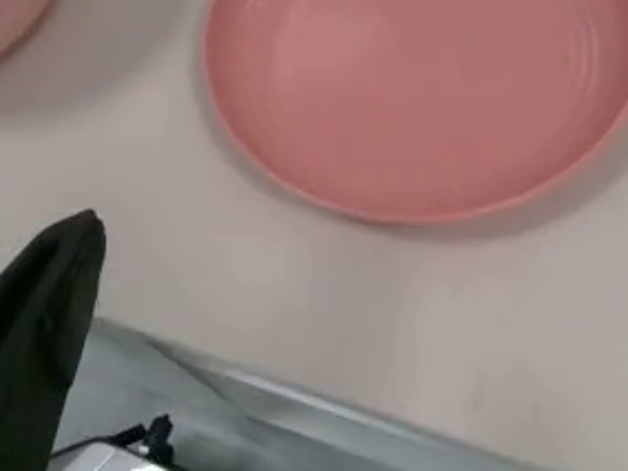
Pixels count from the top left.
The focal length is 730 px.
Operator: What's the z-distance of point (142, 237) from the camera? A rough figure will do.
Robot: Looks like 11 inches.
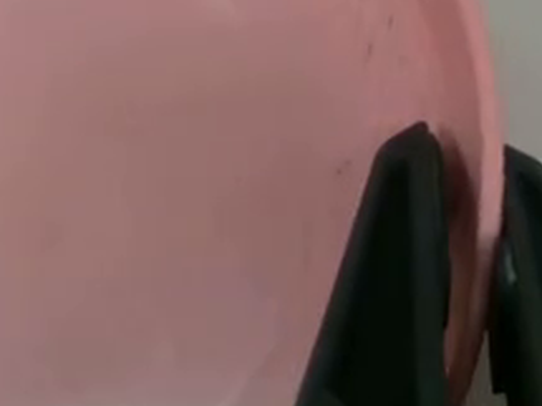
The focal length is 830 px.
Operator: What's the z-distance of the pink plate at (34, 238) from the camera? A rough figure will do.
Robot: Looks like 6 inches.
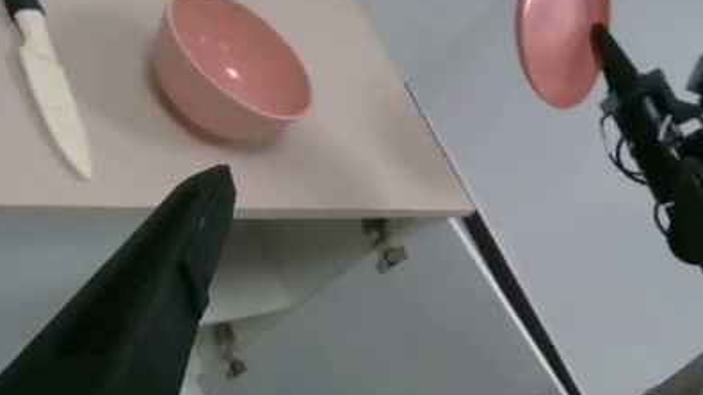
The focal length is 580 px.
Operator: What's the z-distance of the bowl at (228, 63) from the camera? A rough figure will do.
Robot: Looks like 23 inches.
